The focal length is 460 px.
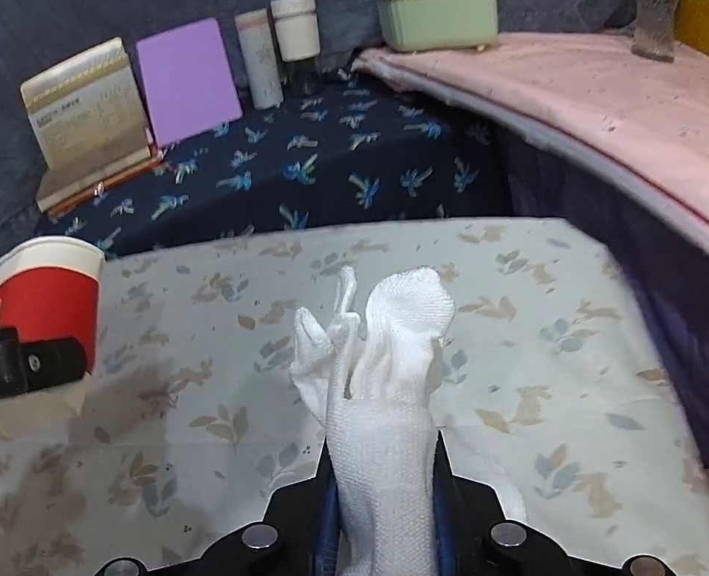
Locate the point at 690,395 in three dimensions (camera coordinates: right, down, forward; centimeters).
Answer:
(44.2, 13.1, 47.2)

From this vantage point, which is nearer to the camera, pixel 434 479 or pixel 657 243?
pixel 434 479

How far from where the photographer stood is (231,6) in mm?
724

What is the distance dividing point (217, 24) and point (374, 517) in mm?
896

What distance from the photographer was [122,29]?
67.6cm

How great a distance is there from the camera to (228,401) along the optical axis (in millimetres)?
238

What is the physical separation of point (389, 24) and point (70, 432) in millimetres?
750

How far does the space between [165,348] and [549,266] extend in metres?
0.260

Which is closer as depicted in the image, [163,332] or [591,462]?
[591,462]

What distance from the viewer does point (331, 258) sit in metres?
0.324

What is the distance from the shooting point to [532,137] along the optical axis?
1.413 feet

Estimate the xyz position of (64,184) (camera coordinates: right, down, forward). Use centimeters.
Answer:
(-46.6, -17.7, 61.8)

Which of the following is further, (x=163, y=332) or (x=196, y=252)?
(x=196, y=252)

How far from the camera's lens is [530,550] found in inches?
2.57

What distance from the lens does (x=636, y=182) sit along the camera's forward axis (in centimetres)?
31.5

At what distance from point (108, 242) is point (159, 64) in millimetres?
426

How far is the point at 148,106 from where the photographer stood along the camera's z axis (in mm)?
725
